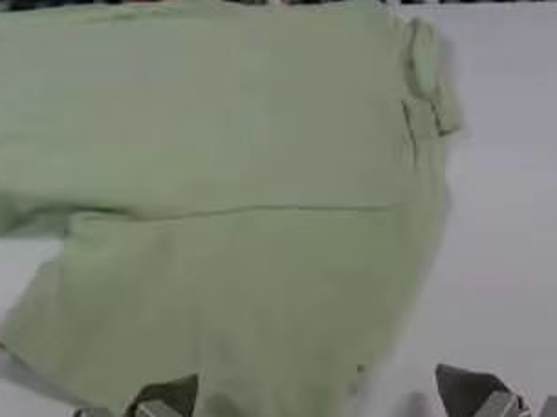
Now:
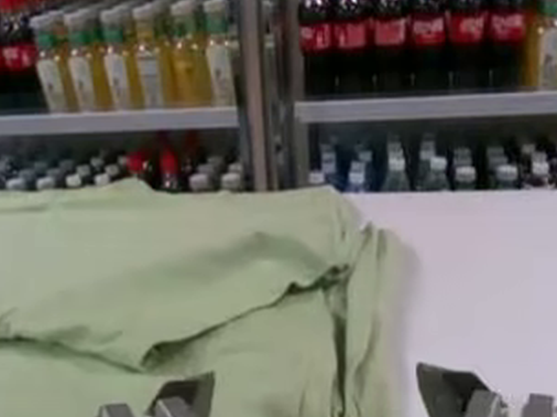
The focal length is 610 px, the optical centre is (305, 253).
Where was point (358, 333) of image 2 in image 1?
[422, 82]
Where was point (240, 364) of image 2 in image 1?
[343, 104]
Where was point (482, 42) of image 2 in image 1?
out of view
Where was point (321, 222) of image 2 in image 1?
[371, 23]
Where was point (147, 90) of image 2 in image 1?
out of view
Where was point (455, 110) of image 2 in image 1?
out of view
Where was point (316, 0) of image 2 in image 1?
out of view
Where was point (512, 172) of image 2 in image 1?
hidden
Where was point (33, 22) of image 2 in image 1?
out of view
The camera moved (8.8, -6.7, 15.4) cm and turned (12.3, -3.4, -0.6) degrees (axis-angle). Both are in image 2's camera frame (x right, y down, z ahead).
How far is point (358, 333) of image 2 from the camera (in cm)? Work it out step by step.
In image 1: (422, 82)
Lens distortion: small
With the camera's turn undone = (422, 82) rotated by (-12.3, 3.4, 0.6) degrees = (456, 217)
Disparity in y = 217 - 333 = -116 px
Pixels from centre = 217 - 253 = -36 px
Depth = (focal length * move down - pixels from centre * move ahead) / disparity = (610 * (-6.7) - (-36) * 15.4) / (-116) = (-4087 - (-554.4)) / (-116) = -3532.6 / (-116) = 30.5 cm
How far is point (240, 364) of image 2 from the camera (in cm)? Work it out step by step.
In image 1: (343, 104)
Lens distortion: small
With the camera's turn undone = (343, 104) rotated by (-12.3, 3.4, 0.6) degrees = (379, 238)
Disparity in x = 379 - 240 = 139 px
Pixels from centre = 379 - 305 = 74 px
Depth = (focal length * move right - pixels from centre * move ahead) / disparity = (610 * 8.8 - 74 * 15.4) / 139 = (5368 - 1139.6) / 139 = 4228.4 / 139 = 30.4 cm
